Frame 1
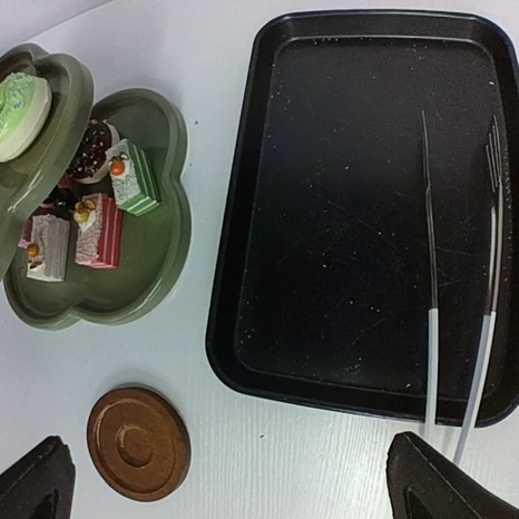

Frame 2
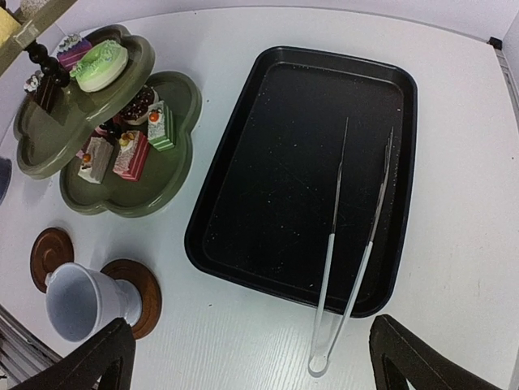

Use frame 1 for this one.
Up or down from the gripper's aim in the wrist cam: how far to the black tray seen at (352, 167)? Go 0.031 m up.
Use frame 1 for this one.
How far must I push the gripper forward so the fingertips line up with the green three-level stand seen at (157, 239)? About 0.257 m.
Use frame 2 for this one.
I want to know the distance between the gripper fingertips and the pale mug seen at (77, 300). 0.278 m from the fingertips.
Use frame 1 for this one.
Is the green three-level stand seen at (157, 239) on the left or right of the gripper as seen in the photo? I'd say left.
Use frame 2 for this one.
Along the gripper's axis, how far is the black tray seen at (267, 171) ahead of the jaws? I'd say 0.268 m.
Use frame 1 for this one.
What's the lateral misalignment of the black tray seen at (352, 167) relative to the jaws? My estimate is 0.100 m right.
